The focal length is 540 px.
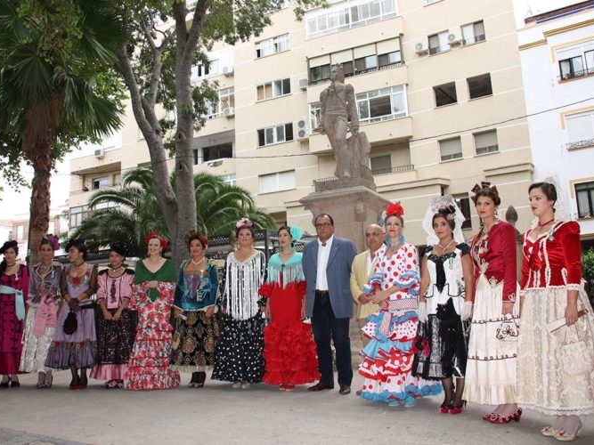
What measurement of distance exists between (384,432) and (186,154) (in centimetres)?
1074

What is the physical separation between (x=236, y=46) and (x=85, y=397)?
2873 centimetres

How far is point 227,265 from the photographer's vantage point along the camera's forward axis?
6722 mm

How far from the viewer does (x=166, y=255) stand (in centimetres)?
1858

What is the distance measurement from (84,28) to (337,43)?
66.7 ft

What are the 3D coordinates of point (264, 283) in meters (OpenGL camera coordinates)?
(-0.38, -0.73, -6.54)

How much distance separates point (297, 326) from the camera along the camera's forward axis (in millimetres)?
6320

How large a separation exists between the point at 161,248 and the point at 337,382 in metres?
2.79

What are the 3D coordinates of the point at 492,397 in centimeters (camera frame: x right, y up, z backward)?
(155, -139, -433)

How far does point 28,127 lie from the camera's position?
9.55 m

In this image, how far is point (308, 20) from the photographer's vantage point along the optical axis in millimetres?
29373

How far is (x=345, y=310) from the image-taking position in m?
6.00

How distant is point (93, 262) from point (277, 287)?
1342 cm

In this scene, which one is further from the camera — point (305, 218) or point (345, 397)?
point (305, 218)

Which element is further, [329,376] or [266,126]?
[266,126]

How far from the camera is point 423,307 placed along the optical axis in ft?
16.6

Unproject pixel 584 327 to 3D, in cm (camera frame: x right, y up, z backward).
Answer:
(209, -76, -395)

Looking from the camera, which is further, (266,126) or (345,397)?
(266,126)

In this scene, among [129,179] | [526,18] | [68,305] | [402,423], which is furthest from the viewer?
[526,18]

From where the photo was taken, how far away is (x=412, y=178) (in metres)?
26.0

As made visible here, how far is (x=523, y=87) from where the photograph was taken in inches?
957

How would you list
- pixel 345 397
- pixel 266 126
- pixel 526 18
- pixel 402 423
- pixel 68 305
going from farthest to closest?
pixel 266 126, pixel 526 18, pixel 68 305, pixel 345 397, pixel 402 423

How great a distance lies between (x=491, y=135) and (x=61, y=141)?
18.9 m
